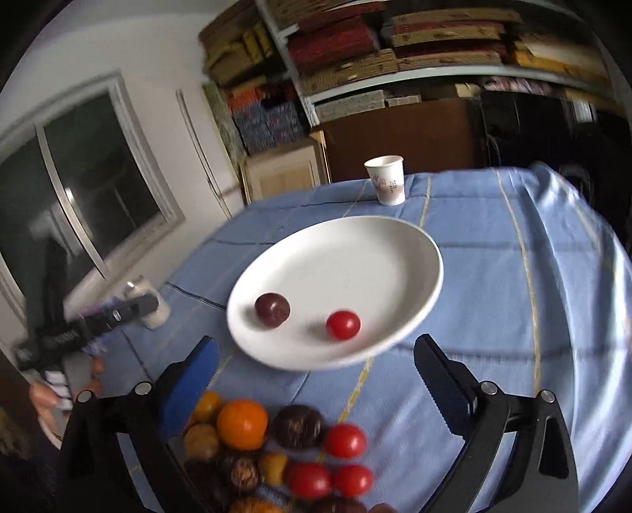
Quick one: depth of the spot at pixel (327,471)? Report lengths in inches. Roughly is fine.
5 in

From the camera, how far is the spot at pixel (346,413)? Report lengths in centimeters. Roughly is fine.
17 cm

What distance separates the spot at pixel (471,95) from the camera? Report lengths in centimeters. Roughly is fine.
78 cm

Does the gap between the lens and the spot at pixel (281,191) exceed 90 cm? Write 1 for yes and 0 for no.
1

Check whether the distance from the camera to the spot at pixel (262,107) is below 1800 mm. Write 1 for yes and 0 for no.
1

